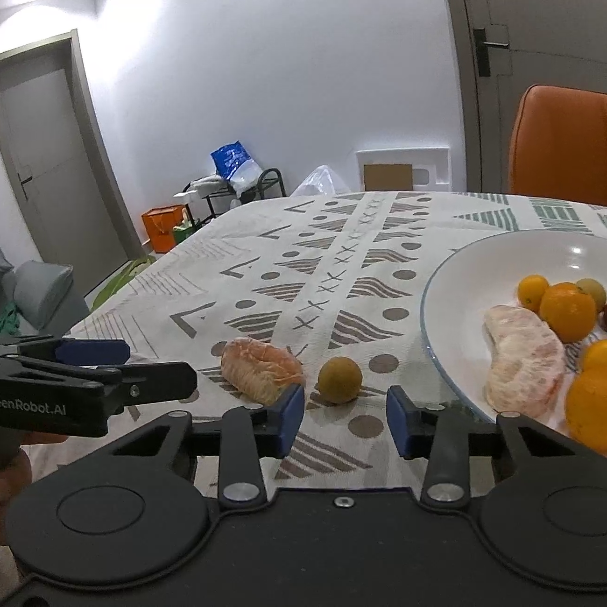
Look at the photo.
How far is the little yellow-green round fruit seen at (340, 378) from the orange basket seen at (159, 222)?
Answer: 250.2 cm
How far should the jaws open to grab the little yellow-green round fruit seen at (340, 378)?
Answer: 2.5 cm
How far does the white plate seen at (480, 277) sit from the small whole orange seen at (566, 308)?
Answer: 6.9 cm
